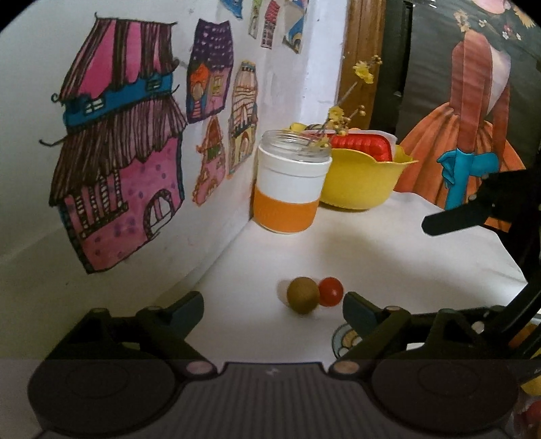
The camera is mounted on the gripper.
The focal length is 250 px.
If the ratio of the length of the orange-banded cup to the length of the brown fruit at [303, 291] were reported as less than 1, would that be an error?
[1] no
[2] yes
2
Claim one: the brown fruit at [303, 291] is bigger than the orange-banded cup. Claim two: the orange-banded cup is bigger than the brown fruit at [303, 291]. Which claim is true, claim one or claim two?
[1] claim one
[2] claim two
2
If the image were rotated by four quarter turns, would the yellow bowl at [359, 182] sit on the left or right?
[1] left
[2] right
2
